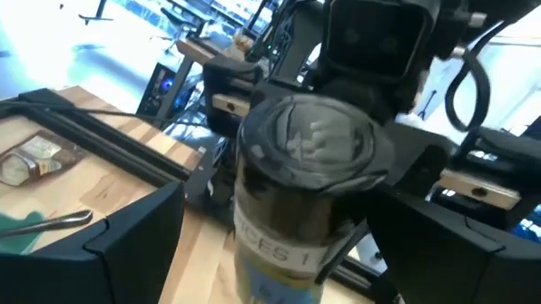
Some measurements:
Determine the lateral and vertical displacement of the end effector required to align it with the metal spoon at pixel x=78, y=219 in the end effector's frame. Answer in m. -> 0.180 m to the left, 0.111 m down
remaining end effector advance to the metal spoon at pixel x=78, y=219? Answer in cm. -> 14.5 cm
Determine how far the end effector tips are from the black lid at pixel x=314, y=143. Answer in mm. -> 32 mm
